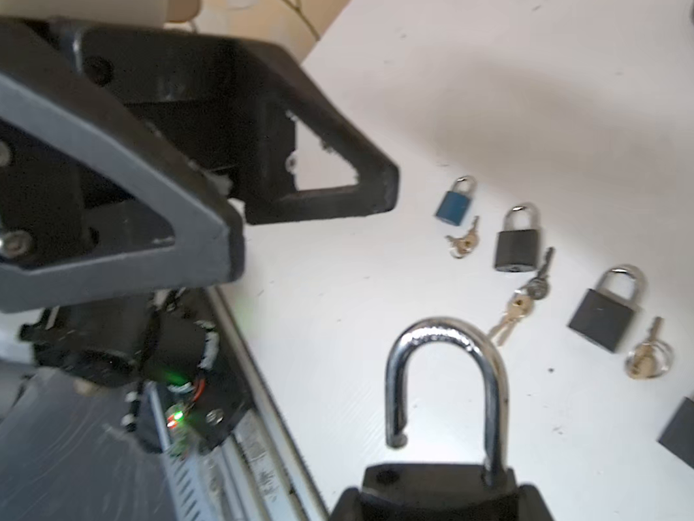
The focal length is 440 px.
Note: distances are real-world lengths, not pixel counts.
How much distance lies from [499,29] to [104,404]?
61.5cm

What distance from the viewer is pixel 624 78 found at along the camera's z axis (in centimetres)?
30.8

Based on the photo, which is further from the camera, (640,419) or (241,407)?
(241,407)

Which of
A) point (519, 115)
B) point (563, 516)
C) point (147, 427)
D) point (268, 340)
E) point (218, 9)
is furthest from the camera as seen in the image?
point (218, 9)

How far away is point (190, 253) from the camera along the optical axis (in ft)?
0.348

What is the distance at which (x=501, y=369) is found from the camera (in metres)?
0.087

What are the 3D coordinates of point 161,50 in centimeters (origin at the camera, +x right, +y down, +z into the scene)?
(-5.6, -6.3, 15.5)

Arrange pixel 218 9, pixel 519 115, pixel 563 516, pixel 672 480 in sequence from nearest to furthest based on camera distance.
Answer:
pixel 672 480, pixel 563 516, pixel 519 115, pixel 218 9

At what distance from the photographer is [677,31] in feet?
0.959

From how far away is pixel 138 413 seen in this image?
1.712ft

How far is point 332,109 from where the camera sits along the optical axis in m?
0.158

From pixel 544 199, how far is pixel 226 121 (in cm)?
23.8

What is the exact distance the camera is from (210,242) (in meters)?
0.102

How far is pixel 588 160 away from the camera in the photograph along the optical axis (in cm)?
30.3

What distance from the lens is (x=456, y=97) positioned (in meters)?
0.424

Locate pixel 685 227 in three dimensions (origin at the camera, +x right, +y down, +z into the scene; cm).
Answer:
(21.5, -2.0, 24.2)

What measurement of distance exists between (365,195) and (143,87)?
7.6cm

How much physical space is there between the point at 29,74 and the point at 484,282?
28.1 centimetres

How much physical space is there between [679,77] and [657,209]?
0.104 m

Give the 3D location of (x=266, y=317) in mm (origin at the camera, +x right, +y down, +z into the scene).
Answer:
(-78, 55, 485)

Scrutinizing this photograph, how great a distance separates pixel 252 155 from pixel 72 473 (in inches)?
22.23

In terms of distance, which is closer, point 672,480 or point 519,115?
point 672,480

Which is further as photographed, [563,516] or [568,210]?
[568,210]
